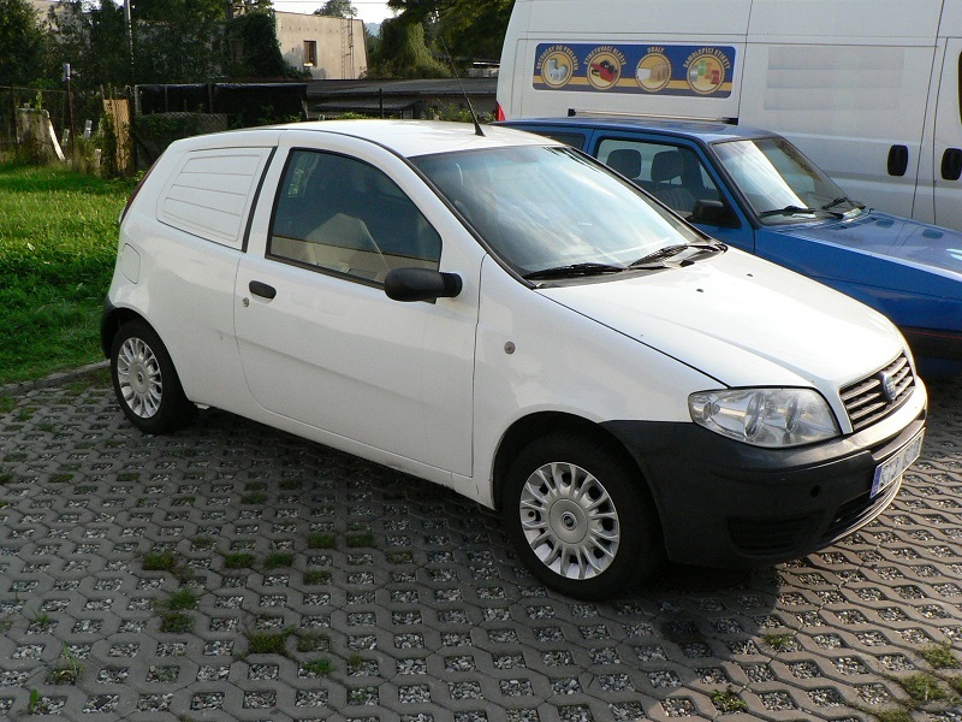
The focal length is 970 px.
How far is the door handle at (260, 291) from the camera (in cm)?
384.0
